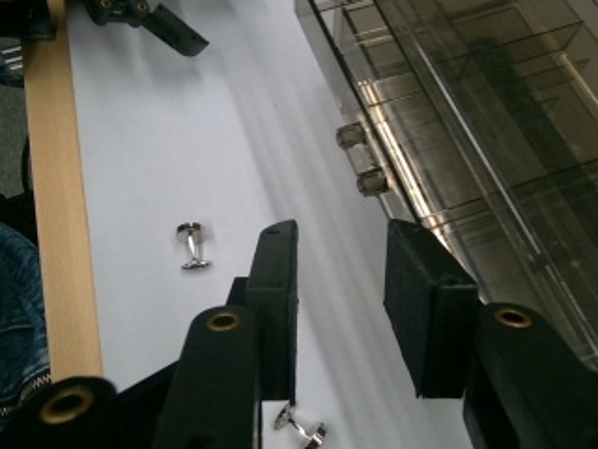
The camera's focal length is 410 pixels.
**Question:** What distance separates the point at (x=135, y=21) from the camera (cm)?
**Answer:** 27.2 cm

**Question:** Between the point at (x=126, y=405) and the point at (x=15, y=397), which is nearer the lens?
**Answer:** The point at (x=126, y=405)

**Question:** Report the depth value at the point at (x=271, y=208). [cm]
**Answer:** 26.9 cm

**Question:** Find the depth of the point at (x=415, y=363). [cm]
**Answer:** 8.1 cm

**Question:** Roughly how far is the point at (x=432, y=367) from the point at (x=271, y=208) in the actual scene (cm)?
**Answer:** 20.1 cm

